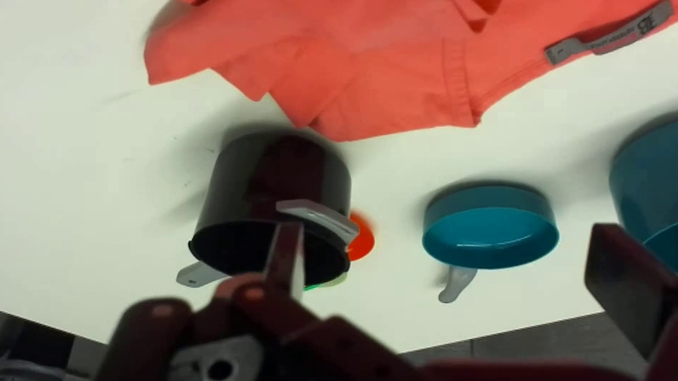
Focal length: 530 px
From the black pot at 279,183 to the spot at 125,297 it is 0.45 meters.
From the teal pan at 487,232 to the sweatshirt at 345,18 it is 0.30 meters.
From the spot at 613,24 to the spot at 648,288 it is 0.23 meters.
